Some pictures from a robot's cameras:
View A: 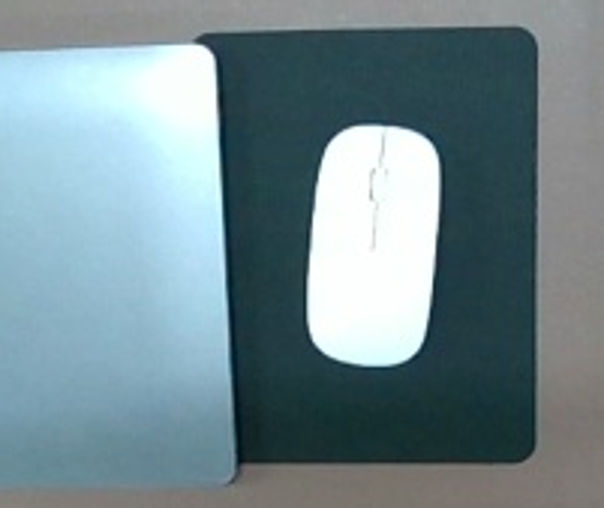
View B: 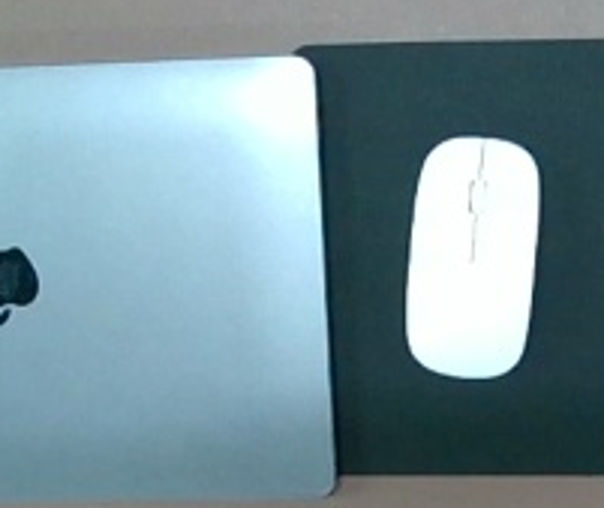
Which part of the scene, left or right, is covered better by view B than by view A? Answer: left
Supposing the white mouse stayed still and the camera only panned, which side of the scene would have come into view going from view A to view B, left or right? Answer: left
